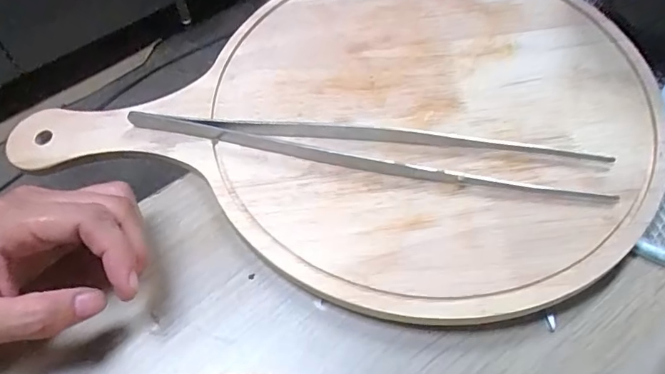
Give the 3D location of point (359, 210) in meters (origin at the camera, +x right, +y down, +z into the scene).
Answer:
(0.016, 0.013, 0.283)

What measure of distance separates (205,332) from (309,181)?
10.4 centimetres

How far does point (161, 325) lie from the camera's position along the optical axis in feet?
0.86

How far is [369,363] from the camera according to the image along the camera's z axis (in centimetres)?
25.0

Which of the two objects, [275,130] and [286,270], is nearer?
[286,270]

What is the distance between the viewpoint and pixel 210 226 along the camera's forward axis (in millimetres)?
294

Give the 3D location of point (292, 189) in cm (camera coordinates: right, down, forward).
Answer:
(-2.4, 0.2, 29.4)

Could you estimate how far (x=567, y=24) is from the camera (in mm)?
358

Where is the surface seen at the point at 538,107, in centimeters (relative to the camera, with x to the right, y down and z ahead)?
(13.2, -5.1, 31.3)

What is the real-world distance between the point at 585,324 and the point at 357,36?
0.24m

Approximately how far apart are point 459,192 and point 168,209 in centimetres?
17.7

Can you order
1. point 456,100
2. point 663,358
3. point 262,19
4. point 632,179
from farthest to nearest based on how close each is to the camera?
point 262,19, point 456,100, point 632,179, point 663,358

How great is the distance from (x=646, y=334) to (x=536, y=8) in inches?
9.53

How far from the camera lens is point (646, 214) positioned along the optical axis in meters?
0.27

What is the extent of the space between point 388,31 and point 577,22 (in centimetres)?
13.8

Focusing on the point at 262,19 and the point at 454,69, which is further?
the point at 262,19

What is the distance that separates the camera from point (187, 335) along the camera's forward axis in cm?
25.9

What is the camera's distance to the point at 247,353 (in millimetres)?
254

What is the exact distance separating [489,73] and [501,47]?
3.1 centimetres

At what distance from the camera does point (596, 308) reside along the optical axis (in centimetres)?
26.6

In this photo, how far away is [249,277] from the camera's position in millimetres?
275

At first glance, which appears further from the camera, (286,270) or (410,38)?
(410,38)

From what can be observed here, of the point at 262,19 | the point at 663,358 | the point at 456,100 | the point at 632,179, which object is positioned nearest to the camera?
the point at 663,358
